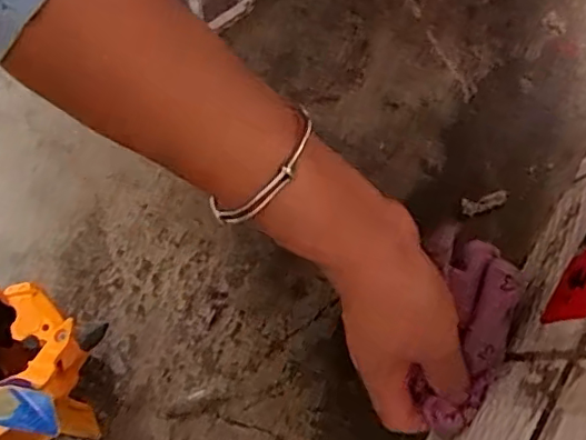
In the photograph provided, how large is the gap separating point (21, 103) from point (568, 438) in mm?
394

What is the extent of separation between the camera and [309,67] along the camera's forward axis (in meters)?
0.46

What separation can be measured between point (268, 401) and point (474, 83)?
10.53 inches

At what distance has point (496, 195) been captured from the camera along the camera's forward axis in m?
0.44

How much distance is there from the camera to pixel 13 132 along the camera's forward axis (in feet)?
1.43

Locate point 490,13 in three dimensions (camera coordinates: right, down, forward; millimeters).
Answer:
(149, -155, 475)

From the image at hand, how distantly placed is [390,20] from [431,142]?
101mm

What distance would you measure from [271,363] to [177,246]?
3.90 inches

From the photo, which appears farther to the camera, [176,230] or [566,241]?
[176,230]

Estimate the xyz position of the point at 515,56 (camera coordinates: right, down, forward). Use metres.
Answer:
(0.164, -0.122, 0.470)

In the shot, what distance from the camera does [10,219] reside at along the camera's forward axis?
418mm

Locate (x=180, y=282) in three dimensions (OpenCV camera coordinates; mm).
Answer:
(-74, 41, 413)

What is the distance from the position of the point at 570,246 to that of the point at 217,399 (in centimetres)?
22.8

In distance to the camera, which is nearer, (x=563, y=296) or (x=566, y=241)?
(x=563, y=296)

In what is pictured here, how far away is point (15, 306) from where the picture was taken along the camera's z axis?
14.05 inches

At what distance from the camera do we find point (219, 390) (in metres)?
0.40

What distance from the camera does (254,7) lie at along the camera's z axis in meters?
0.46

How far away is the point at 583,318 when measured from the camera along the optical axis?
0.953 feet

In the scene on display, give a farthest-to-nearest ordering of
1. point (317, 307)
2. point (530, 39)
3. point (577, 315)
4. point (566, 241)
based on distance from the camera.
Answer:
1. point (530, 39)
2. point (317, 307)
3. point (566, 241)
4. point (577, 315)

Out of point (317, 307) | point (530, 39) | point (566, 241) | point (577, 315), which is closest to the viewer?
point (577, 315)

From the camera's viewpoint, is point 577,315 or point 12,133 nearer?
point 577,315

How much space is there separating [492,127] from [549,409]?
0.771 feet

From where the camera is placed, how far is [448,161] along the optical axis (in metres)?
0.45
